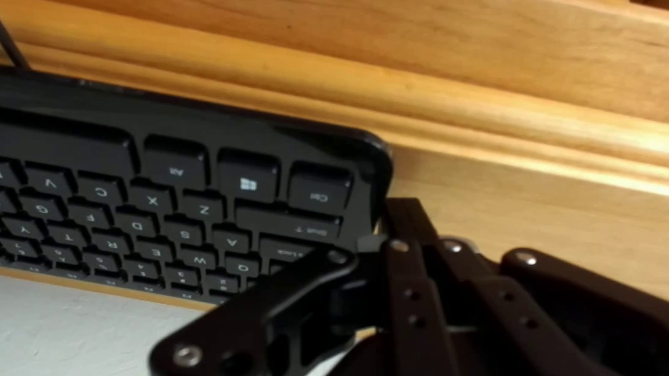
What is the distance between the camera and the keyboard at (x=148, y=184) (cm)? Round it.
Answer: I'd say 16 cm.
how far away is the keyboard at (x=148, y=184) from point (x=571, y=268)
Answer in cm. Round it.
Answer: I'd say 14 cm.
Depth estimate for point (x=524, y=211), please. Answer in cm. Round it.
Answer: It's about 18 cm away.
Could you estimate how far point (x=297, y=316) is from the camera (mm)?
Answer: Looks like 103 mm.
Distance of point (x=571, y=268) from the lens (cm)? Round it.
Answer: The camera is 12 cm from point (x=571, y=268).
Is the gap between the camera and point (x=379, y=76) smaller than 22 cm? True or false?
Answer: true
